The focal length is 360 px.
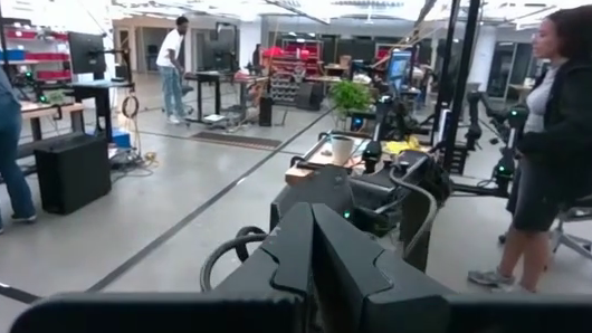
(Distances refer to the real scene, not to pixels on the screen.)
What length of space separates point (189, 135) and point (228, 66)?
3.940 feet

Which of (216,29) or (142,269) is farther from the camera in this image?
(216,29)

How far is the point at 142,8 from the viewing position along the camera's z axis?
16.641 feet

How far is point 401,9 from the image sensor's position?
507.7 cm

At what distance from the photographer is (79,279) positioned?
2192mm

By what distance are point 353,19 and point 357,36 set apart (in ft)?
0.80

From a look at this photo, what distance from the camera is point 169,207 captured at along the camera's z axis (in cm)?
320.9

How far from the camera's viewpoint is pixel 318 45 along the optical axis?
17.540 feet

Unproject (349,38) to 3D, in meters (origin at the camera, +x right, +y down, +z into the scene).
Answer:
(0.772, -1.873, 5.272)

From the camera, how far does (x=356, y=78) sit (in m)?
2.30

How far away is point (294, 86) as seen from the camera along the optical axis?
5.67m

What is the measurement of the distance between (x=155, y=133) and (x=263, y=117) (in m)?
1.64

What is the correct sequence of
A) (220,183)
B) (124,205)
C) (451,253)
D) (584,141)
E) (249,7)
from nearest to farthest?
(584,141) < (451,253) < (124,205) < (220,183) < (249,7)

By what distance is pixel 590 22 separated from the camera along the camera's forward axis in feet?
5.78

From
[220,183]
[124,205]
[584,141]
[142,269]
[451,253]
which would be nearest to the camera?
[584,141]

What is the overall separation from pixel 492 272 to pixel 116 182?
340.6 centimetres

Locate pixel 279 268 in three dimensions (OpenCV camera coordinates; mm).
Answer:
(-3, 19, 66)

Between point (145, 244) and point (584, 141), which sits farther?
point (145, 244)

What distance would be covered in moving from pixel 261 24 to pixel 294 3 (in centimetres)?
56.6

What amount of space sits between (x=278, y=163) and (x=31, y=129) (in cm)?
258.1

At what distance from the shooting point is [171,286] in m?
2.22

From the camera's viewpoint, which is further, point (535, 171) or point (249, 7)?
point (249, 7)

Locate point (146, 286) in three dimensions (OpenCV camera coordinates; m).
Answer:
(-0.916, 0.736, 2.192)
